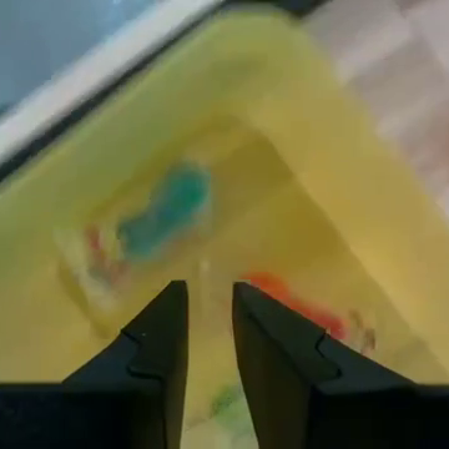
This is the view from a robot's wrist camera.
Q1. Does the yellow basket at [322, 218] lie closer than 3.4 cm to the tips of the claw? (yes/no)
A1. no

